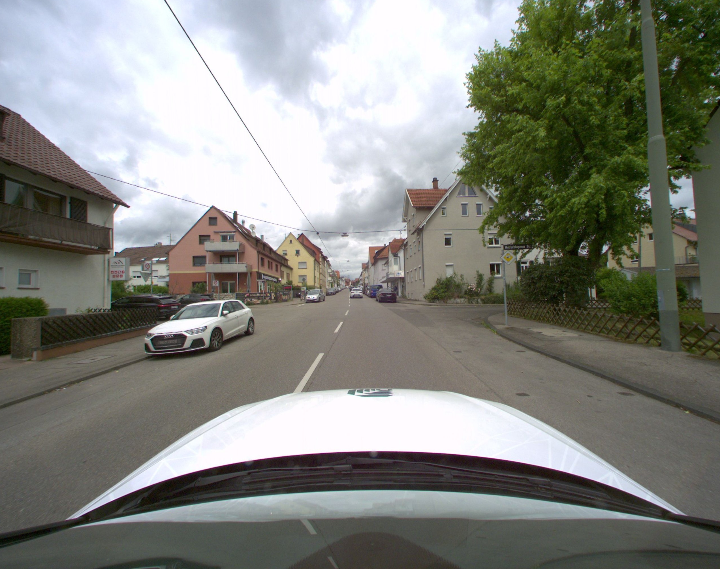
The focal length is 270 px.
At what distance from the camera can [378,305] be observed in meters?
24.2

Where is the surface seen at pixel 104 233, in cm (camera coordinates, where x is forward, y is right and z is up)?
(1231, -1115, 221)

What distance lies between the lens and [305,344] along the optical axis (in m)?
7.65

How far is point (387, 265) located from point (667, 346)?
161 ft

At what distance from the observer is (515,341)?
748 centimetres

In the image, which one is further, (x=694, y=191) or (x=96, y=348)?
(x=694, y=191)

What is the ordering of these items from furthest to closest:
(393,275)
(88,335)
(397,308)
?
(393,275)
(397,308)
(88,335)

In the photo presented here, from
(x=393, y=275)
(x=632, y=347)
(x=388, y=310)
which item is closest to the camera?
(x=632, y=347)

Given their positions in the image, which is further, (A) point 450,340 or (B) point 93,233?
(B) point 93,233

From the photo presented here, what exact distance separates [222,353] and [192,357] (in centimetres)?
72

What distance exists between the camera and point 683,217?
9.23 m

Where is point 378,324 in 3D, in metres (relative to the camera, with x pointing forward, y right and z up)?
(11.24, 0.79, -1.62)

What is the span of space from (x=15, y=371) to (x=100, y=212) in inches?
372

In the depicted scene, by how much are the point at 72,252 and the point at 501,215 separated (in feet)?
62.6

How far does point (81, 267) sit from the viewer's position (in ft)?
40.4

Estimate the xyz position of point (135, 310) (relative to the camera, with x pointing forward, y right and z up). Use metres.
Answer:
(10.87, -8.66, -1.01)

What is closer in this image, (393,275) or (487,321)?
(487,321)

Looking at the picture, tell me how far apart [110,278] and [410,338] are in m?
14.5

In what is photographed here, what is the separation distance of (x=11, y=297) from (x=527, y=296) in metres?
19.3

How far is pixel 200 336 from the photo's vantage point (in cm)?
740

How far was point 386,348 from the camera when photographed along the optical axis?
6875 millimetres

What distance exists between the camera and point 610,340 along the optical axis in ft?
22.6

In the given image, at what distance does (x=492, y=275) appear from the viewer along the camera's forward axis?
2615cm
